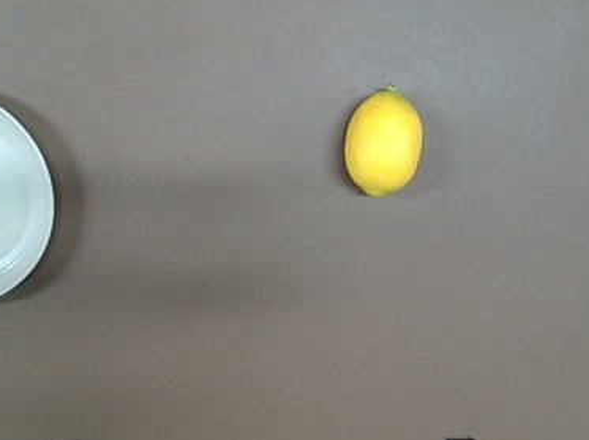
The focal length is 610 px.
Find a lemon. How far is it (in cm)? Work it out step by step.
Position in the image: (386, 128)
Edges: (351, 176), (416, 112)
Size in the image = √((416 − 351)² + (176 − 112)²) = 91 px
Real size ≈ 7.4 cm
Distance = focal length × real size / size in the image = 610 × 7.4 / 91 = 49.6 cm
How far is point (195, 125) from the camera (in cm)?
54.6
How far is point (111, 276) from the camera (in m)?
0.571
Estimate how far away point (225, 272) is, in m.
0.571
